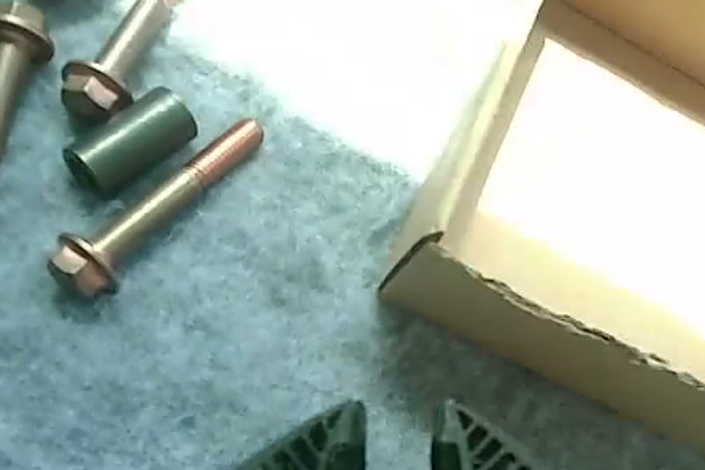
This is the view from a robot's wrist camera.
**What distance is the sleeve from the camera at? (in inches) Roughly is fine.**
Approximately 8 inches

**What distance is the bolt from the camera at? (in inches) Roughly is fine.**
Approximately 8 inches

